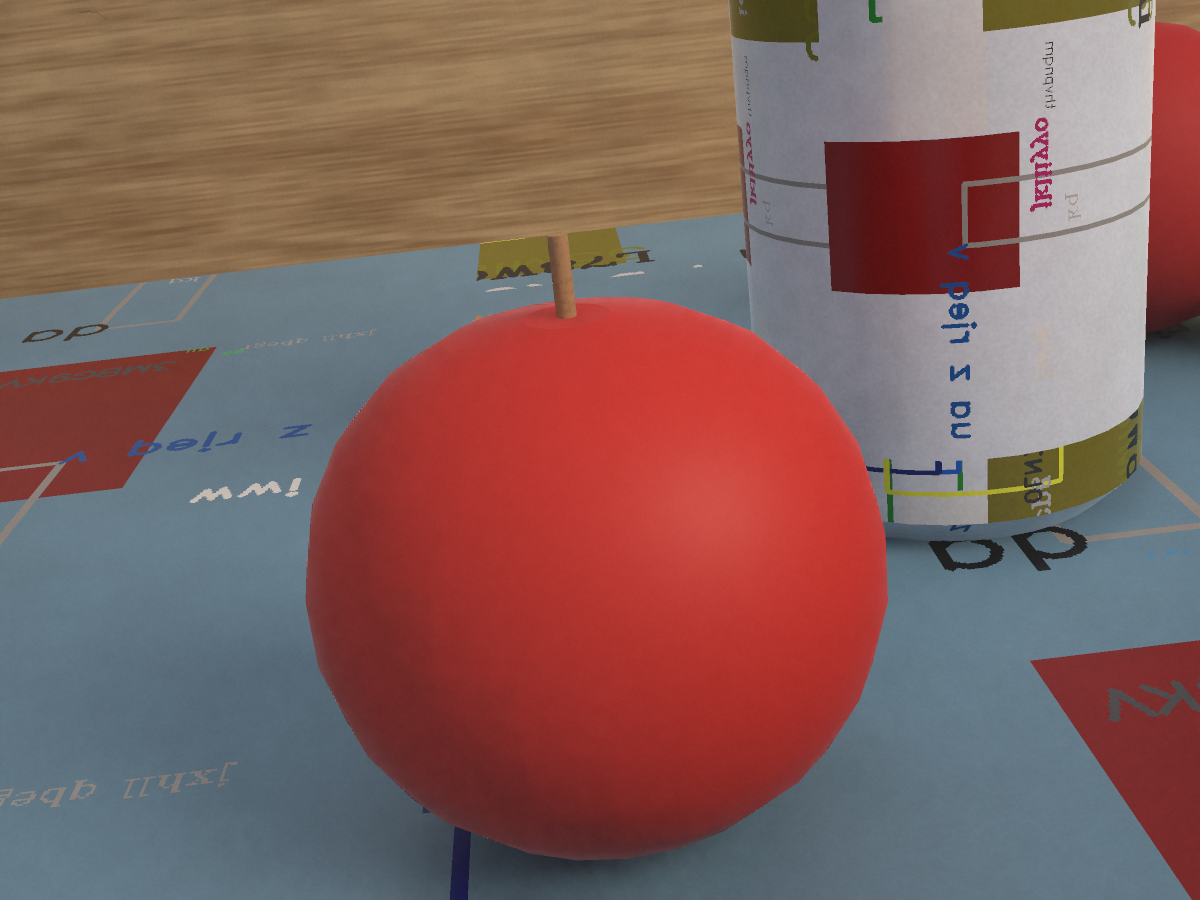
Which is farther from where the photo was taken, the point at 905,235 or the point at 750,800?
the point at 905,235

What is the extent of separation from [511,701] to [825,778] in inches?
2.47

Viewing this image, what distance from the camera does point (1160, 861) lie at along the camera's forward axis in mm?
176

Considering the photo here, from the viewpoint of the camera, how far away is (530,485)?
155mm

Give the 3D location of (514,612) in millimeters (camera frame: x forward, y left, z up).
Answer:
(153, 9, -17)

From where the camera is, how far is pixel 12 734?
9.22 inches

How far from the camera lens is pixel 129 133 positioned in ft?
2.056

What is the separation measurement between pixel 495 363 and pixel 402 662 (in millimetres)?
36

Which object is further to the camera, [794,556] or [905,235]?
[905,235]

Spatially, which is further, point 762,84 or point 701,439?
point 762,84

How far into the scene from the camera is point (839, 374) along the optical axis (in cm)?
25.5

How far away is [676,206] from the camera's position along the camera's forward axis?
2.135 ft

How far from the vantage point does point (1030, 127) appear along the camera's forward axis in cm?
23.1

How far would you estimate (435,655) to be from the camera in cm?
15.7

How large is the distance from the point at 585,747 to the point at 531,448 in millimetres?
33

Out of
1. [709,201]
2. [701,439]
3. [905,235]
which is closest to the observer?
[701,439]

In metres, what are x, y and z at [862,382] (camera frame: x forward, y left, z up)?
(0.253, -0.046, 0.012)

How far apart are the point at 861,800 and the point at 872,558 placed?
0.041 m

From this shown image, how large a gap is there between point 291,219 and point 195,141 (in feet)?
0.170

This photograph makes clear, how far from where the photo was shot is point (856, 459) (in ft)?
0.576

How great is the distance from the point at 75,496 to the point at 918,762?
8.44 inches

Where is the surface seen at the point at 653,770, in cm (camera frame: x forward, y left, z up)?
(15.9, -0.6, -3.5)

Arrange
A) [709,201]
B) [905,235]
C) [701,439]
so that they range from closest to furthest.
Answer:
1. [701,439]
2. [905,235]
3. [709,201]
